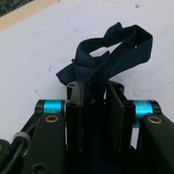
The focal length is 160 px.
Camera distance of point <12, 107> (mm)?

175 millimetres or so.

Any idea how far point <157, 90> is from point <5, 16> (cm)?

roughly 29.6 centimetres

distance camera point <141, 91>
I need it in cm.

It's 16.5 centimetres away.

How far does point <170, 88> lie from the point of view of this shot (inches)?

About 6.4 inches.

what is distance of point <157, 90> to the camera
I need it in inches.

I'd say 6.4 inches.

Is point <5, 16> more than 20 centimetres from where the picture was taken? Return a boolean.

true

